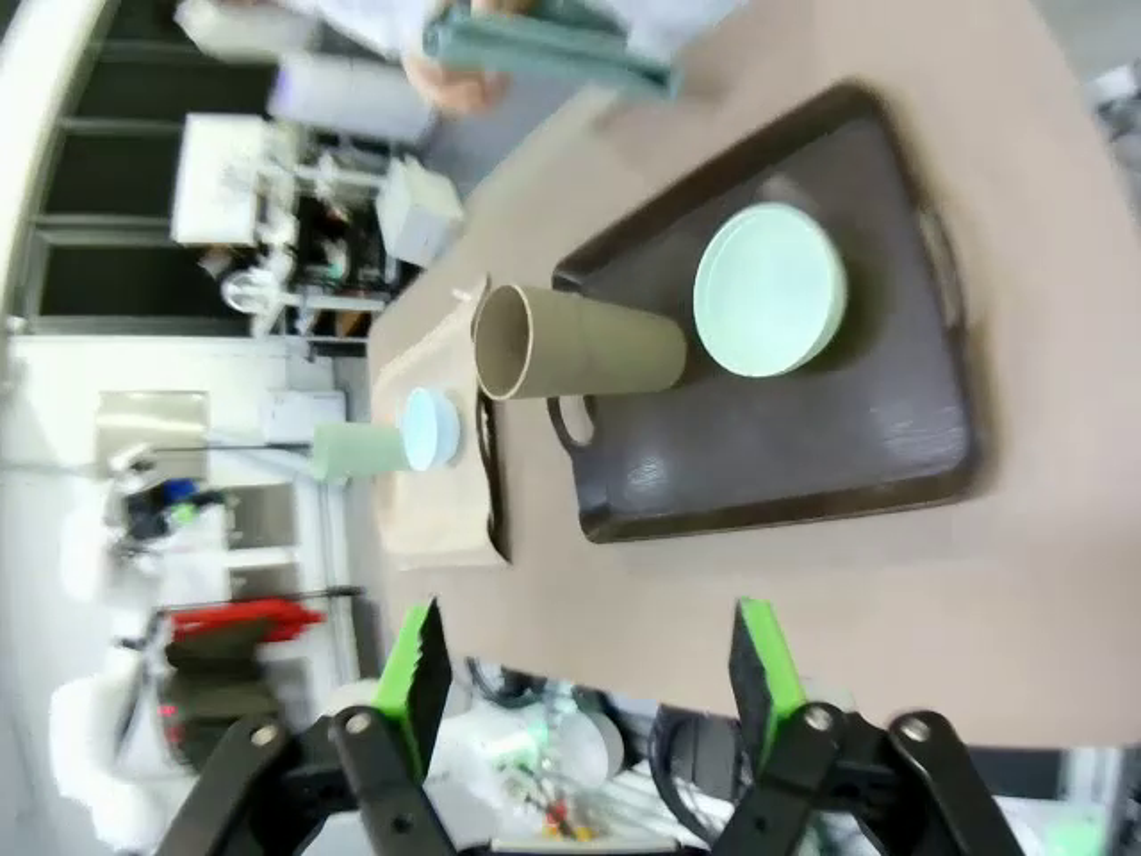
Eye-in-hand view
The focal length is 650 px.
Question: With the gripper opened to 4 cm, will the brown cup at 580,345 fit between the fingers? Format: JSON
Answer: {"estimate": false}

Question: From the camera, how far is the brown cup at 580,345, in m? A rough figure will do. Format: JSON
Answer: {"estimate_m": 0.46}

